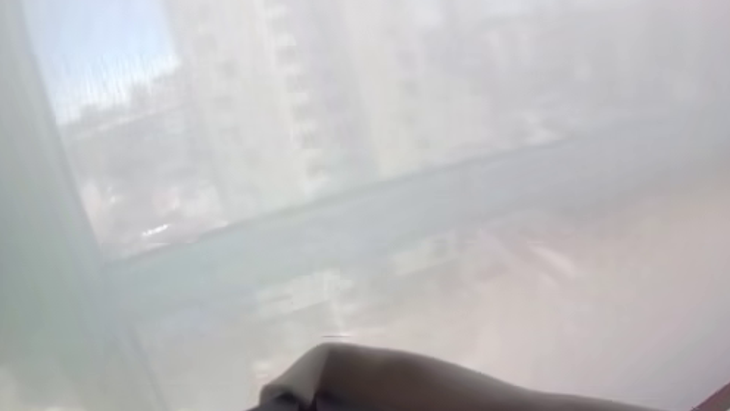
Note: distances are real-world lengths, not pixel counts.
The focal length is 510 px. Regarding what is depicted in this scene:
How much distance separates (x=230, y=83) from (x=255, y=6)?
0.070 m

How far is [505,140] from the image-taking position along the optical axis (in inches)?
19.67

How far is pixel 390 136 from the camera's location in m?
0.465

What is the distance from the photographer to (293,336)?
19.49 inches

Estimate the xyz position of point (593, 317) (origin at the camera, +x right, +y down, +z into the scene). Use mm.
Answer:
(301, 135, 603)

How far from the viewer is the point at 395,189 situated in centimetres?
48.1

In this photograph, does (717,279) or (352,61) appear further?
(717,279)

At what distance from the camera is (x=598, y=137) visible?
0.531m

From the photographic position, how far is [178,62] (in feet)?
1.292

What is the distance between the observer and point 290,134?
0.439m

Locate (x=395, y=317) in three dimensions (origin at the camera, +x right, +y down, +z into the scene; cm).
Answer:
(3.2, 11.6, 52.0)

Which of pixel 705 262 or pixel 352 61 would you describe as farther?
pixel 705 262

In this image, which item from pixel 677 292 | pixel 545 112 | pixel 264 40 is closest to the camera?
pixel 264 40

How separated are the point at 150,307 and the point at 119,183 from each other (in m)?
0.123

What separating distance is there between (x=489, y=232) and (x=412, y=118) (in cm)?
14.9

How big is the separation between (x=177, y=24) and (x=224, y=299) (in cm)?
25.6

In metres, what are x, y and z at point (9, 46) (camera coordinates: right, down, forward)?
(-0.294, -0.148, 0.341)

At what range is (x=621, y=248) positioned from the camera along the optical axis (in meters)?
0.586

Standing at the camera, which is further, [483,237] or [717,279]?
[717,279]

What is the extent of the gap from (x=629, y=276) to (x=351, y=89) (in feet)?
1.435

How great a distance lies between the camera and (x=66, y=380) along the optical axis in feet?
1.416

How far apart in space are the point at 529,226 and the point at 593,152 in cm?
11.7

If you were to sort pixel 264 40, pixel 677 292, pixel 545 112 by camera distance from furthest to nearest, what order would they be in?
pixel 677 292
pixel 545 112
pixel 264 40
